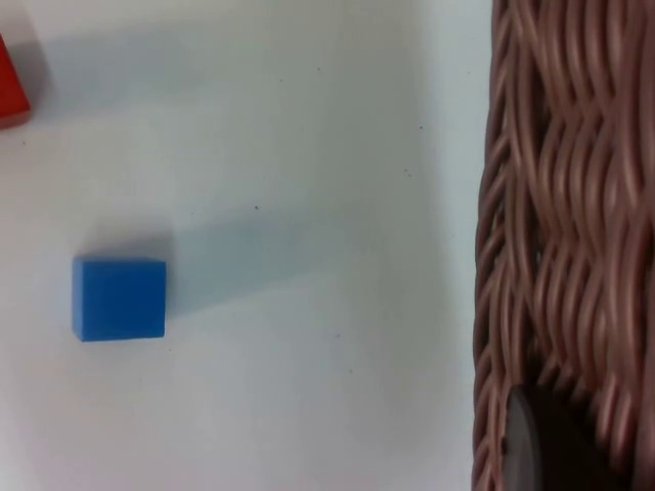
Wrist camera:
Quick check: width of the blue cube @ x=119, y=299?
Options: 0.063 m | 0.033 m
0.033 m
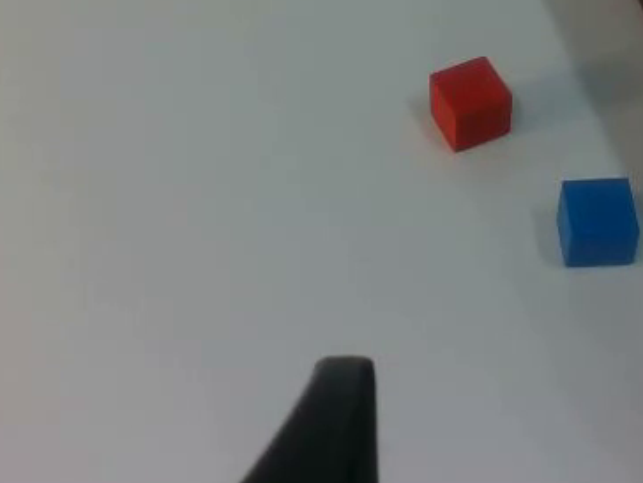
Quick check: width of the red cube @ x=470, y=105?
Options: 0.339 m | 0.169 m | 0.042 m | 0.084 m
0.042 m
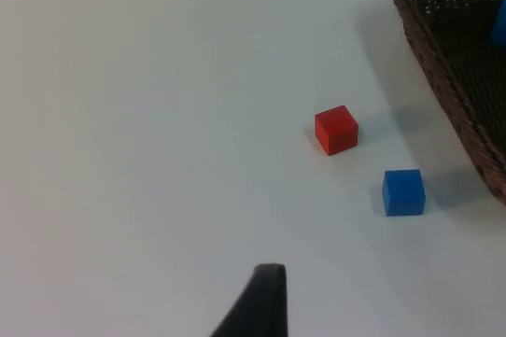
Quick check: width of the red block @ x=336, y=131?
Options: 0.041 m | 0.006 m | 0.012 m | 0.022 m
0.041 m
